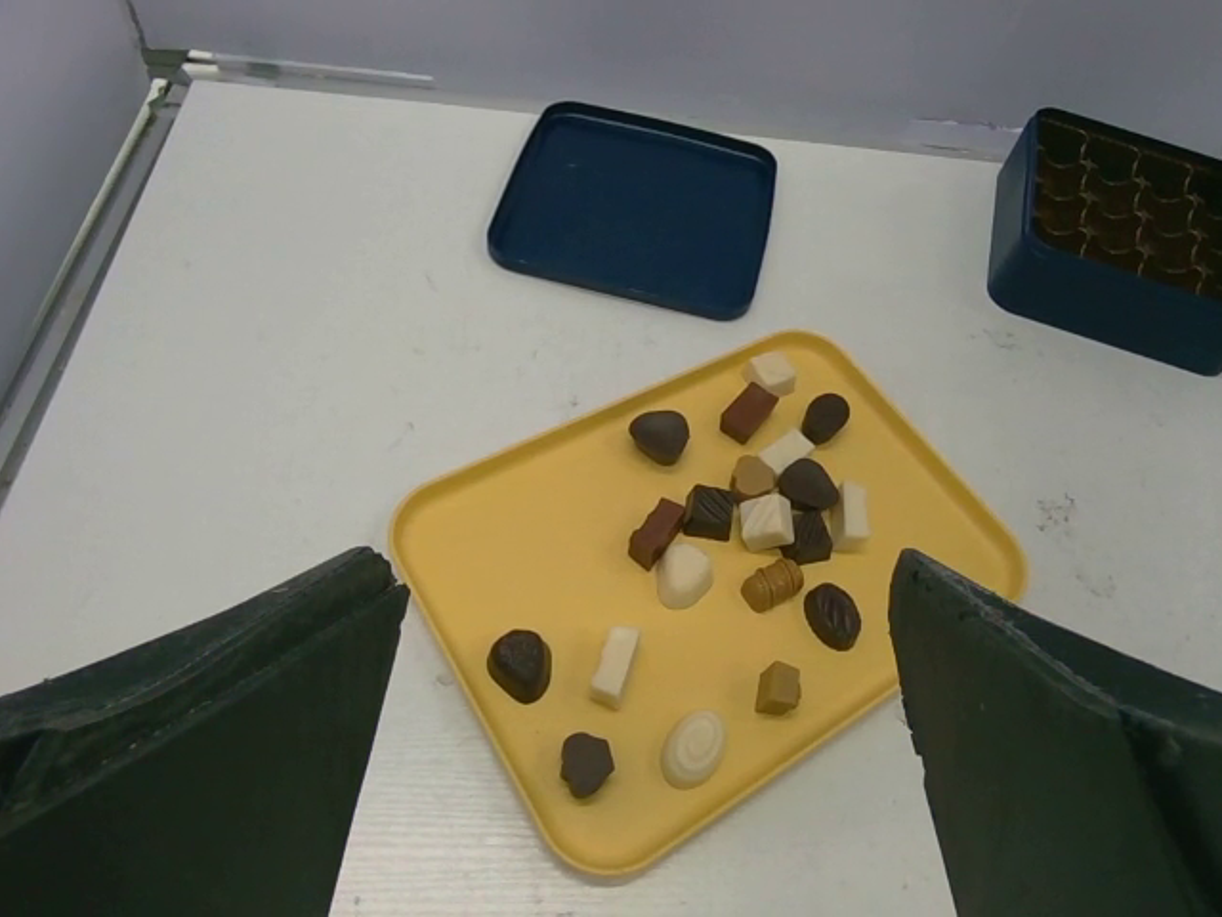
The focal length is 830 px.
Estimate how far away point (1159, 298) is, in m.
0.555
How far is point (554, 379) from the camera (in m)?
0.508
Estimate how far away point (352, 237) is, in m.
0.548
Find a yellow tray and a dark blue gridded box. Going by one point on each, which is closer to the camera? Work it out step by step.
Yellow tray: pixel (514, 530), depth ≈ 44.6 cm
Dark blue gridded box: pixel (1131, 258), depth ≈ 59.0 cm
Compare the depths: 44.6 < 59.0
Closer: yellow tray
